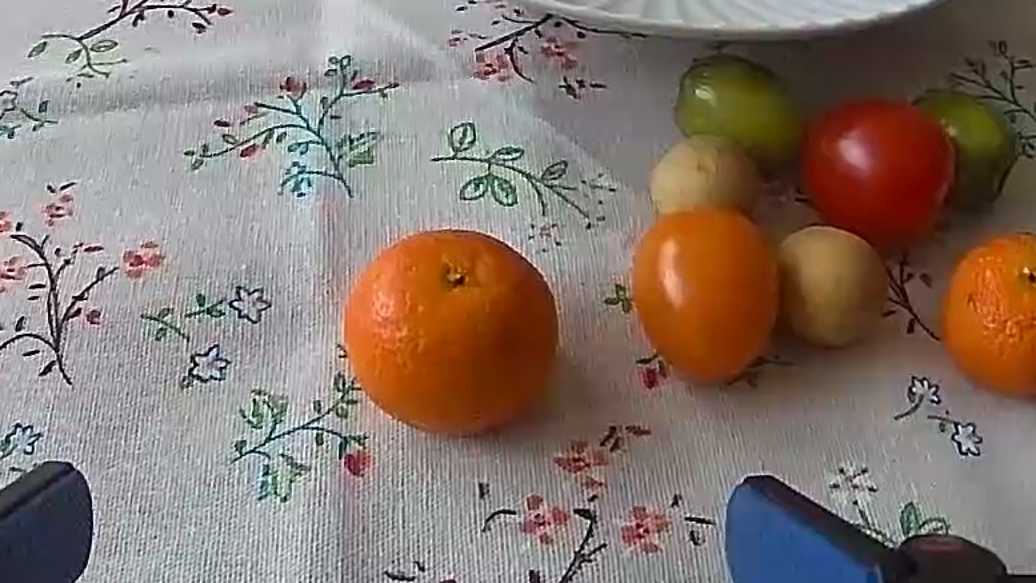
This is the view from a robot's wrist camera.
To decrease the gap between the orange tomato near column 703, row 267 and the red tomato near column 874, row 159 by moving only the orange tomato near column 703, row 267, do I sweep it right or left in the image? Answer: right
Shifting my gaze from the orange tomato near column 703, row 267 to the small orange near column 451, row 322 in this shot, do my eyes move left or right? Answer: left
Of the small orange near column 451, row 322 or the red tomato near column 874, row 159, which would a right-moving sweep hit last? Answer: the red tomato
